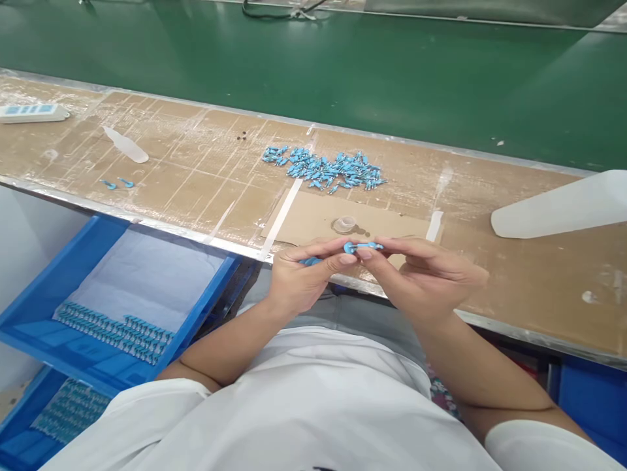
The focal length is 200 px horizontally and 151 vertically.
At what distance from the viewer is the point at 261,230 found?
1.235ft

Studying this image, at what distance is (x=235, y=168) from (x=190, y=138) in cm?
16.3

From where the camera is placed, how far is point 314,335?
0.349 metres

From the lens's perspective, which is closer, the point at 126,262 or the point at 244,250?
the point at 244,250

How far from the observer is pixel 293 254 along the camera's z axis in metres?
0.231

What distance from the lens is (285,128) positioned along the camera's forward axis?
465 mm

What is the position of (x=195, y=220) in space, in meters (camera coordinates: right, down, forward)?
(-0.236, -0.039, 0.369)

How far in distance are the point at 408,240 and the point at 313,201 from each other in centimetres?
24.7

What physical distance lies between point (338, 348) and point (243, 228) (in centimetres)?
30.1

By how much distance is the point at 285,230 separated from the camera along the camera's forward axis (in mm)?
378

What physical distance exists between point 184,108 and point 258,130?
21.4 centimetres

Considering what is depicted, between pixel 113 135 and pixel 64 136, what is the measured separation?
0.252 metres

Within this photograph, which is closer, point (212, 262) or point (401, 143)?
point (401, 143)

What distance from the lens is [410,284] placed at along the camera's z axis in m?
0.204

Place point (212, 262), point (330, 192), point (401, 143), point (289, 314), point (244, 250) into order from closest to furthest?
point (289, 314) → point (244, 250) → point (330, 192) → point (401, 143) → point (212, 262)

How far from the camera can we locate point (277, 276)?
0.231 metres

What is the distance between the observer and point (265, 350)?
0.299 metres

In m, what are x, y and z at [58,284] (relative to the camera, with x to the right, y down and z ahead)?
(-0.683, 0.177, 0.422)

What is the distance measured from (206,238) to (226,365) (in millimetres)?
259

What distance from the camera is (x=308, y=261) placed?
24.3cm

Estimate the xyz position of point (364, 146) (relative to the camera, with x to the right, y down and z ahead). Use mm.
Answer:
(105, -250, 468)

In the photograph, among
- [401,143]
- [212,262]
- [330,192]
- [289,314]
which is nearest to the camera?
[289,314]
